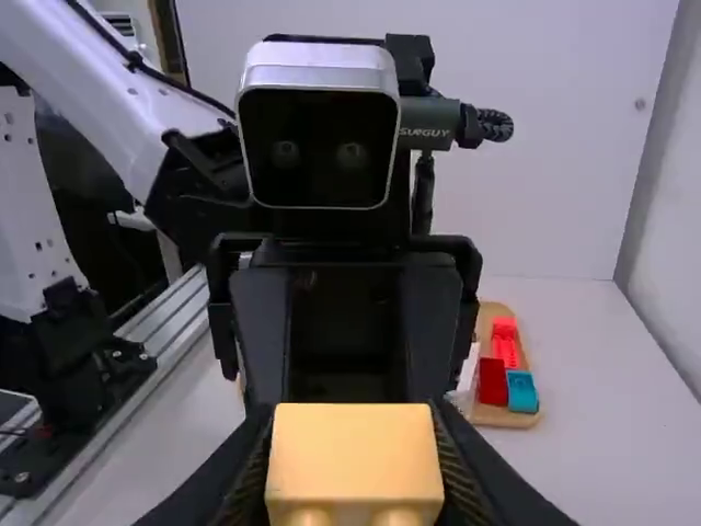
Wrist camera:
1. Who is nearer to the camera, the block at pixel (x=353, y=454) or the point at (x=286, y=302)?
the block at pixel (x=353, y=454)
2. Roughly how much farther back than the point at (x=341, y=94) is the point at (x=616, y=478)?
321 mm
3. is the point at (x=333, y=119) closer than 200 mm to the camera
yep
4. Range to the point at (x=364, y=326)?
156 mm
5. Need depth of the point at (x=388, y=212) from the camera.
153 mm
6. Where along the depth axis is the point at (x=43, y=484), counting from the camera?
408 mm
